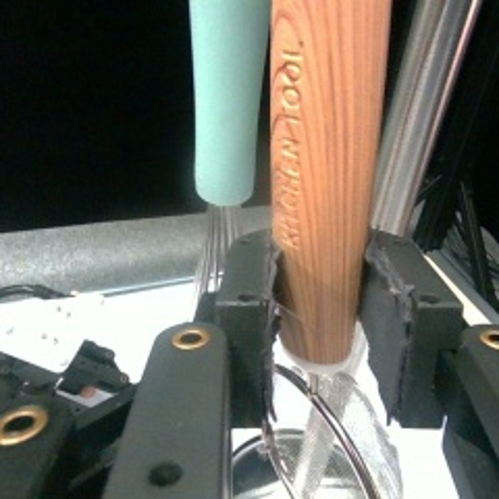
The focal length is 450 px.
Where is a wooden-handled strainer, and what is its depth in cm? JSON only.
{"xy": [327, 156], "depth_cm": 8.4}
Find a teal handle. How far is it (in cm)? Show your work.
Location: (225, 107)
Edges: (194, 103), (260, 103)
Span in pixels = 260 − 194 = 66 px
Actual span ≈ 2.2 cm
Depth = focal length × actual span / span in pixels = 450 × 2.2 / 66 = 15.0 cm
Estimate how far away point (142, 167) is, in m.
1.26
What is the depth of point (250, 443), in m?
0.36
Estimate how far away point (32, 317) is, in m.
0.27
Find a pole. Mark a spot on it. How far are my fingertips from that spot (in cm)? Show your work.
Where the fingertips would meet: pixel (309, 275), depth ≈ 11.2 cm
Pole: pixel (421, 107), depth ≈ 13.4 cm
Forward = object depth − fingertip depth = 13.4 − 11.2 = 2.2 cm
Right of the fingertips ≈ 3.5 cm
Down from the fingertips ≈ -4.9 cm
Total distance = √(forward² + right² + down²) = √(2.2² + 3.5² + (-4.9)²) = 6.4 cm
